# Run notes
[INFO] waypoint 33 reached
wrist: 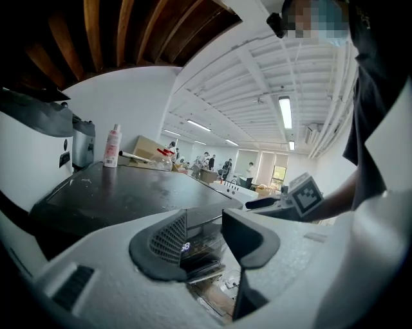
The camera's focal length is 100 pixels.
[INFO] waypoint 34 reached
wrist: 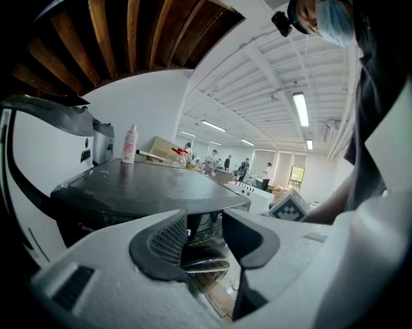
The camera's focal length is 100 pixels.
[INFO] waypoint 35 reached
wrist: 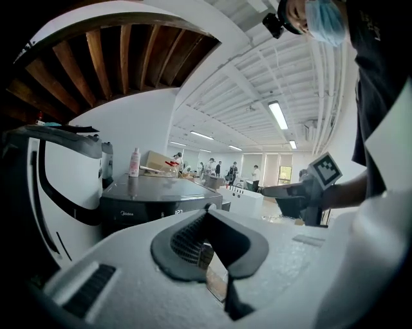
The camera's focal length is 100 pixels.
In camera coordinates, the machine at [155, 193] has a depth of 0.43 metres.
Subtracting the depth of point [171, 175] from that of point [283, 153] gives 2.98 metres.
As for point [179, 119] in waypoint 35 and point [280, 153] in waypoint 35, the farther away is point [280, 153] in waypoint 35.
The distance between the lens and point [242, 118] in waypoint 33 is 3.04 metres.
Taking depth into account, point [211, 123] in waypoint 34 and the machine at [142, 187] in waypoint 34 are 3.86 metres apart.
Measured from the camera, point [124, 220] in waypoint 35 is 0.27 metres away.
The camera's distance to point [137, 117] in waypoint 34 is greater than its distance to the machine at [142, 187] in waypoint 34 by 0.94 metres.
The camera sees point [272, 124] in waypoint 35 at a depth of 2.71 metres.
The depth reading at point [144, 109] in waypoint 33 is 1.23 metres.
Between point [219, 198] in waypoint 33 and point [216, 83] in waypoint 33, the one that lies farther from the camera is point [216, 83] in waypoint 33.
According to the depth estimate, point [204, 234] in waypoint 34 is 0.22 metres from the camera.
